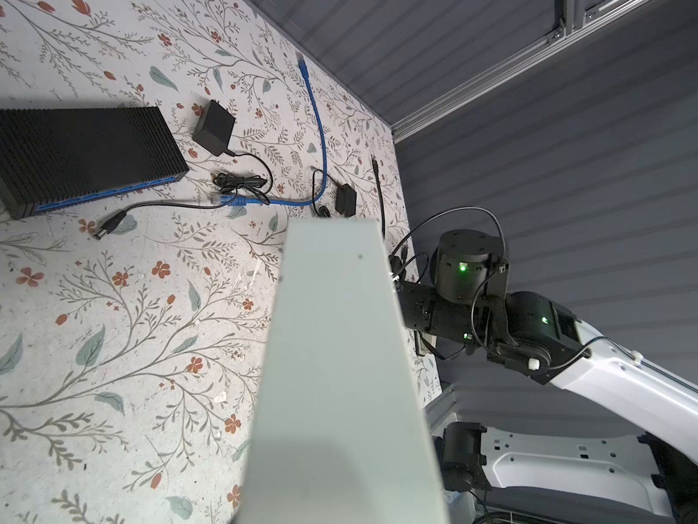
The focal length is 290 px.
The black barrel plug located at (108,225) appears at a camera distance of 24.9 cm.
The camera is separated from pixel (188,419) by 27.4 cm.
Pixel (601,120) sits 68.1 cm from the camera.
